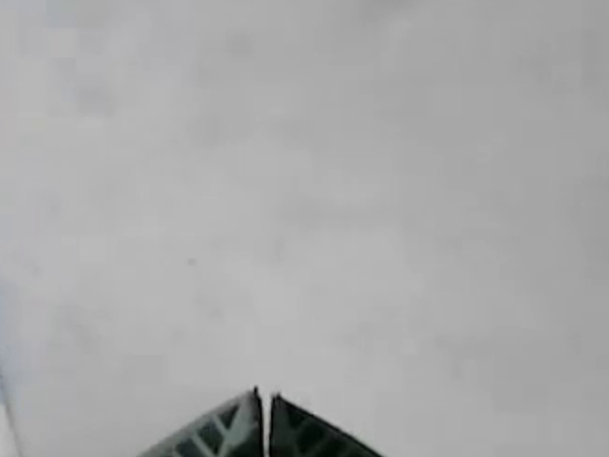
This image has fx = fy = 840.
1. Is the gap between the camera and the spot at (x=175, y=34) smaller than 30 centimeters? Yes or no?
yes
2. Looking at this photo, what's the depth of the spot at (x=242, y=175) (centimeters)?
around 16.9 centimeters
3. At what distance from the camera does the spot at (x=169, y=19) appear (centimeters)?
around 18.5 centimeters
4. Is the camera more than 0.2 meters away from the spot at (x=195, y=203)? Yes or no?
no
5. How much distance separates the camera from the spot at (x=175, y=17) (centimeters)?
around 18.4 centimeters
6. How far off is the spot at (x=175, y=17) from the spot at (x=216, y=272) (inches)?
around 2.3 inches
